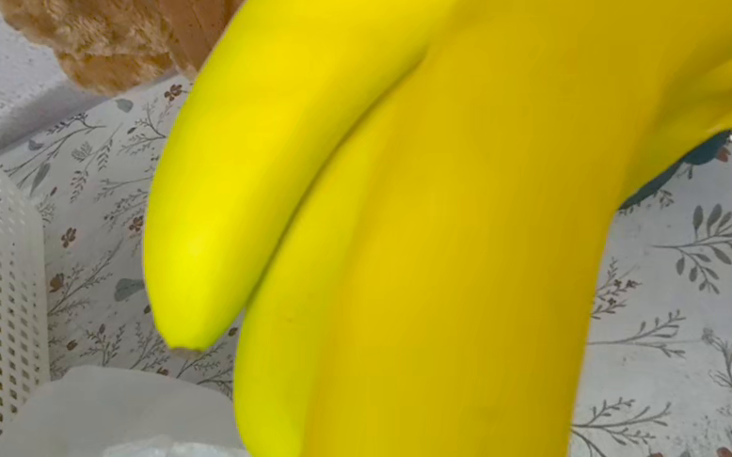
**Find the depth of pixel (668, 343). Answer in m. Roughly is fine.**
~0.30 m

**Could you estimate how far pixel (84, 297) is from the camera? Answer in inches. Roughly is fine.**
~20 in

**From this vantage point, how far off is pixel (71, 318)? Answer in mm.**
~514 mm

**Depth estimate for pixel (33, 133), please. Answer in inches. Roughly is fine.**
~26 in

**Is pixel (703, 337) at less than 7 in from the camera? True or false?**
False

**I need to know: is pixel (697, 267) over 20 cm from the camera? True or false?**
True

